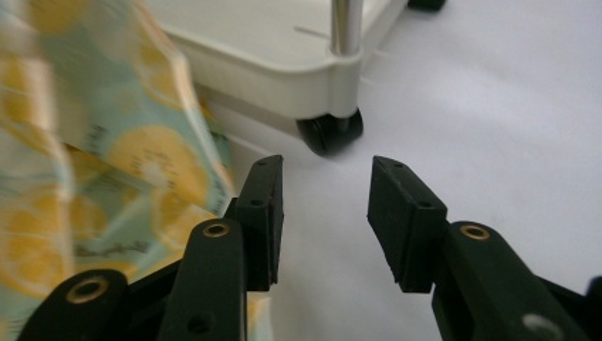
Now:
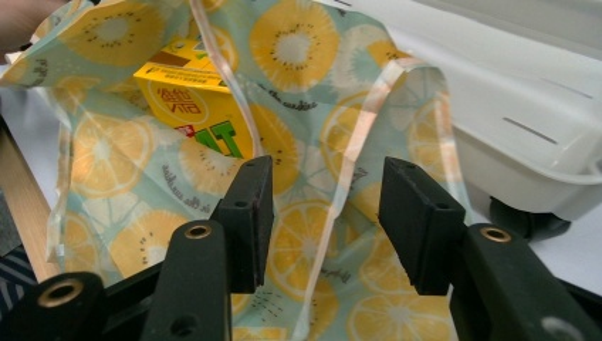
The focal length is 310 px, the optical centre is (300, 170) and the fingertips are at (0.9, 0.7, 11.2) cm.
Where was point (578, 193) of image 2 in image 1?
[329, 81]
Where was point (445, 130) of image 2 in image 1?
[165, 45]
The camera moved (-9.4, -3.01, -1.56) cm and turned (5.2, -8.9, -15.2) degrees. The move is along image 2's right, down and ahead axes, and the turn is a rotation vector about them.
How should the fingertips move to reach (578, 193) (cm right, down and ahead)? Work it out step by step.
Same point in image 1: (329, 81)
Lens distortion: small
With the camera's turn undone = (329, 81) rotated by (-5.2, 8.9, 15.2) degrees = (396, 125)
Parallax in x = 396 - 578 = -182 px
Pixels from centre = 396 - 300 = 96 px
Depth = (focal length * move right - pixels from centre * move ahead) / parallax = (310 * (-9.4) - 96 * (-1.56)) / (-182) = (-2914 - (-149.76)) / (-182) = -2764.24 / (-182) = 15.2 cm
Right of the camera: about 13.8 cm
Down from the camera: about 1.2 cm
Offset = (right, down, depth) - fingertips = (13.8, 1.2, 15.2) - (0.9, 0.7, 11.2) = (12.9, 0.5, 4.0) cm
Between the fingers? no
